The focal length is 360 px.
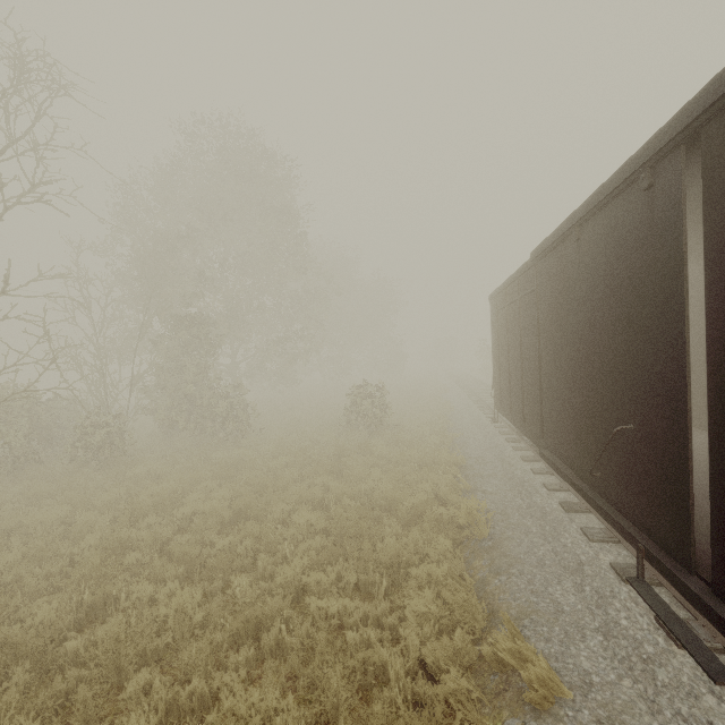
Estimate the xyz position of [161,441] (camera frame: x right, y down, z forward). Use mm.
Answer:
(-8606, 3370, 15516)

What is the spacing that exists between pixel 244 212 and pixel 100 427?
13509 mm

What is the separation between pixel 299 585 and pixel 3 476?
11776 millimetres

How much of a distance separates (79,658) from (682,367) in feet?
24.6

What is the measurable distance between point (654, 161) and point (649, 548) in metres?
3.39

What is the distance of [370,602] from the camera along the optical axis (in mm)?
5195

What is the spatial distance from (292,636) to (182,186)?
22.2 meters

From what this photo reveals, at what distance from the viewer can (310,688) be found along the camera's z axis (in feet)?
13.3

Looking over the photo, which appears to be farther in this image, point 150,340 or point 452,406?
point 452,406

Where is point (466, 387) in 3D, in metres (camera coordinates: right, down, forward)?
(7.93, 1.95, 27.75)

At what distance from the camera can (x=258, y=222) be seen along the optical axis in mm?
19250

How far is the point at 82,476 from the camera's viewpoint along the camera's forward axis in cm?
1129

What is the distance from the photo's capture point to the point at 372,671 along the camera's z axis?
439 centimetres

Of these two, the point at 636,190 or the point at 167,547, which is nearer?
the point at 636,190

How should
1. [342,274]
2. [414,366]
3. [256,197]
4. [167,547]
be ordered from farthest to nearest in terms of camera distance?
[414,366], [342,274], [256,197], [167,547]

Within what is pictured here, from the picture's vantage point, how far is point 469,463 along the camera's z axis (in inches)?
411

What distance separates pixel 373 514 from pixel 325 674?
423 cm

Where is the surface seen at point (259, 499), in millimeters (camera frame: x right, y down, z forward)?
(-2539, 3380, 8977)

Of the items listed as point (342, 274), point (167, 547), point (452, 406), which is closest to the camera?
point (167, 547)

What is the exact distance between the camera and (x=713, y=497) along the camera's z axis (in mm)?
2629

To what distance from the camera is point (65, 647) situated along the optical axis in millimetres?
4785

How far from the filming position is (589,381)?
4.59 metres

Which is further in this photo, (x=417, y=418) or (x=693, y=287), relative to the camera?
(x=417, y=418)
